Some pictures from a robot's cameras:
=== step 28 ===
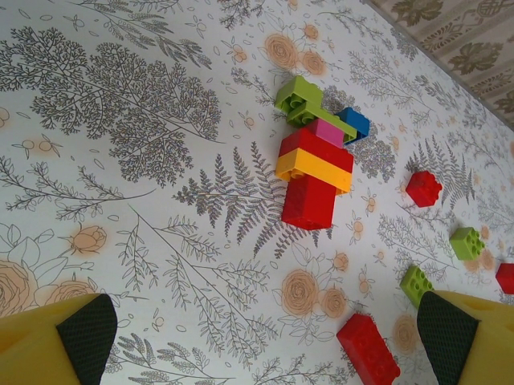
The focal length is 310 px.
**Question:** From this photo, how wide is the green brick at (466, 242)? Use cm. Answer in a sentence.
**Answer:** It's about 3.7 centimetres across.

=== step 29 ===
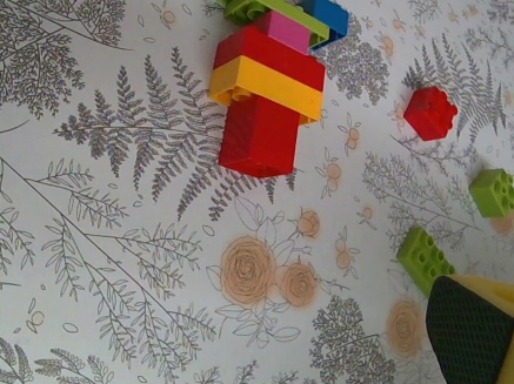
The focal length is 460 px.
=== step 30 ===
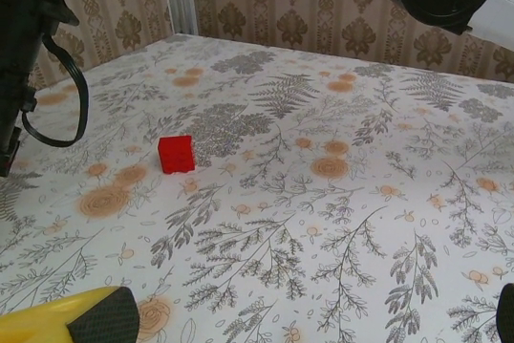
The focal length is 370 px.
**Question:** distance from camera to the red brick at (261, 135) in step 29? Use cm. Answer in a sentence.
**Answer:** It's roughly 25.8 centimetres from the lens.

